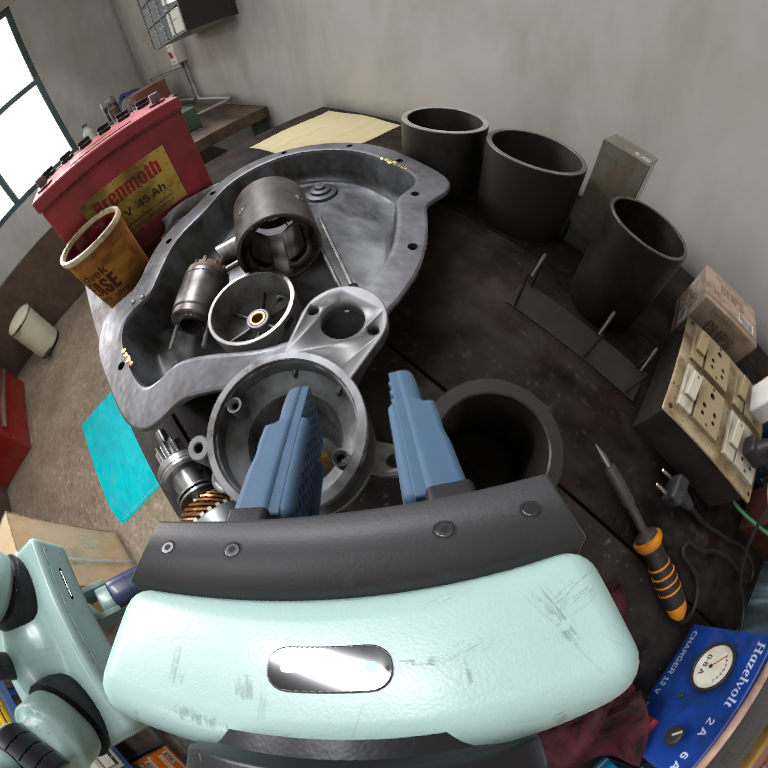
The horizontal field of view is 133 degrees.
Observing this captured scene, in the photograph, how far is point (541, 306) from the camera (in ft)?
0.99

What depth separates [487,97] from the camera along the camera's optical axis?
14.59 inches

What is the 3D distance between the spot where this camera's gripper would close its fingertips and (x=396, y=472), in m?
0.06

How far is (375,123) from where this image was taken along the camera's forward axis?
1.706 feet

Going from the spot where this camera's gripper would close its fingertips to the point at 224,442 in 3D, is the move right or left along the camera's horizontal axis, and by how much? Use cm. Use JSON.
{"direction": "left", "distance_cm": 7.7}

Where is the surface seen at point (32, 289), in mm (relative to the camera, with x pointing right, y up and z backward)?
(-2506, 674, -1319)

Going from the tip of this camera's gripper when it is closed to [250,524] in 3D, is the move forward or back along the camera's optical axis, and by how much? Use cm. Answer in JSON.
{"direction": "back", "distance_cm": 8.9}

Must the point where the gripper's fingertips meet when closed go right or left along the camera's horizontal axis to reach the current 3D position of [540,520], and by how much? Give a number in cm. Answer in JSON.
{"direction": "right", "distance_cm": 4.4}

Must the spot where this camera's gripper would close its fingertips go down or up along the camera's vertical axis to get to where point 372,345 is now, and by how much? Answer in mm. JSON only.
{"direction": "up", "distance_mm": 31}

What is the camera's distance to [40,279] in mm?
1343

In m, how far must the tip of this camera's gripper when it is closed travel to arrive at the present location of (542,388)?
0.19

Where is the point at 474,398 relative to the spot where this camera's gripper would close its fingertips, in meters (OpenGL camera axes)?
(0.069, 0.001, -0.043)

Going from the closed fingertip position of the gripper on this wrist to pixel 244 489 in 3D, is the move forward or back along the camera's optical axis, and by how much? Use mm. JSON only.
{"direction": "back", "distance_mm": 65}

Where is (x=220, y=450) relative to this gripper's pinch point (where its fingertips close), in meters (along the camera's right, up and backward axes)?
(-0.076, -0.027, -0.011)

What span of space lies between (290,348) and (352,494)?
0.296 feet

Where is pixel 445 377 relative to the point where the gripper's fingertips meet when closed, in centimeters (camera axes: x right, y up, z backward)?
(6.6, 1.5, -12.6)

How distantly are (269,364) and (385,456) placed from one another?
8.5 cm

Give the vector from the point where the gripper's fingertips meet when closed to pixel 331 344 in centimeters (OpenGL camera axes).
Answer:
(-1.5, 3.2, -2.8)

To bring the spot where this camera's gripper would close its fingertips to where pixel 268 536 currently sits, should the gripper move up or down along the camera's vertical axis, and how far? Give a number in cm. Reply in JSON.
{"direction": "down", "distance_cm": 2.2}

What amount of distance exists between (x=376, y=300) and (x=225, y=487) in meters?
0.13
